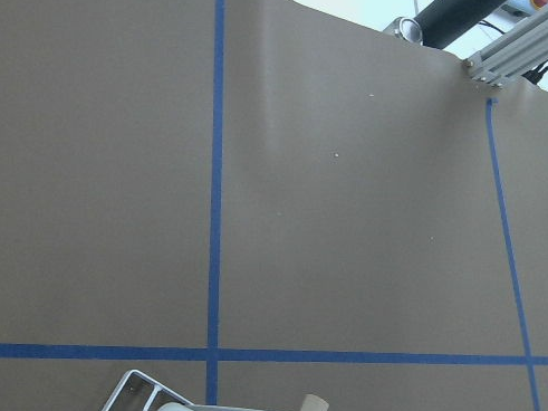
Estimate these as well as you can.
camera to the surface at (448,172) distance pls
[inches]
~26 in
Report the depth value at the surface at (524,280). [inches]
~26 in
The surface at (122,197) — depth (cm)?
~44 cm
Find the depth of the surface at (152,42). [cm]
~50 cm
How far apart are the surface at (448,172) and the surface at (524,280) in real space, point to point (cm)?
~17 cm
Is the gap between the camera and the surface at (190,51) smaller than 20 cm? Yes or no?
no
